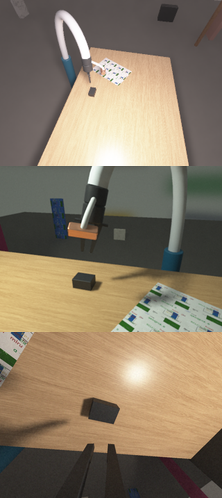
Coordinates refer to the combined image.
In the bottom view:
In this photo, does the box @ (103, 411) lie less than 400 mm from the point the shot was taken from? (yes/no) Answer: yes
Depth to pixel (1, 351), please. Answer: around 137 mm
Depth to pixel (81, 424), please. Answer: around 227 mm
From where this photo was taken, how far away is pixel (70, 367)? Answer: around 165 mm
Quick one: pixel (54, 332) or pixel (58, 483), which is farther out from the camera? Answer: pixel (58, 483)
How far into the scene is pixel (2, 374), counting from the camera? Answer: around 150 mm
